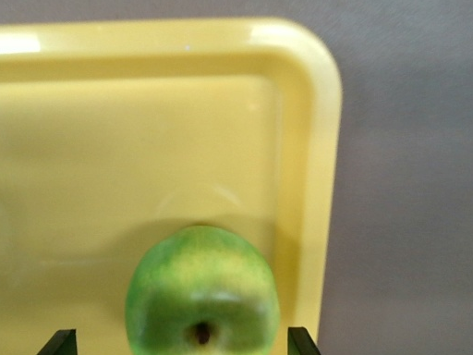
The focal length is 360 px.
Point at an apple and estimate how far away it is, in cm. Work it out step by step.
Pixel: (202, 312)
Edge pixels: (130, 283), (276, 331)
Span in pixels = √((276 − 130)² + (331 − 283)²) = 154 px
True span ≈ 7.3 cm
Depth = focal length × true span ÷ span in pixels = 360 × 7.3 ÷ 154 = 17.1 cm
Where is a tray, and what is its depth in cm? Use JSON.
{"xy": [69, 143], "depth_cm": 19.9}
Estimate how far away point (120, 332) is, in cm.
24.3
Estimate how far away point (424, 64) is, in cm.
19.0
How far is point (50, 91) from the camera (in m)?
0.189
